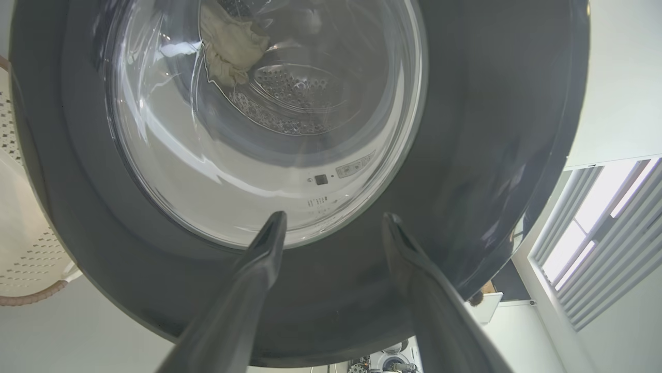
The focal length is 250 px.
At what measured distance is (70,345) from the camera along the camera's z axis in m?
0.42
